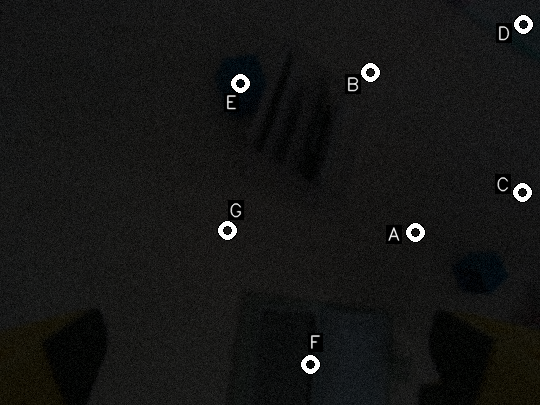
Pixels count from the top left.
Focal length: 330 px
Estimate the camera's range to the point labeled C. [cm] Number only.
44.9
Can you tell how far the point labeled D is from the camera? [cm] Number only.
49.2
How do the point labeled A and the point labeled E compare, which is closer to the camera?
point labeled E
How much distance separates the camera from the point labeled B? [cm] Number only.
38.0
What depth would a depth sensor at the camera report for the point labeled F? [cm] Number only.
28.4
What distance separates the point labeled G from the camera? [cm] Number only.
28.5
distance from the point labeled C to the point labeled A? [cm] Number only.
21.0
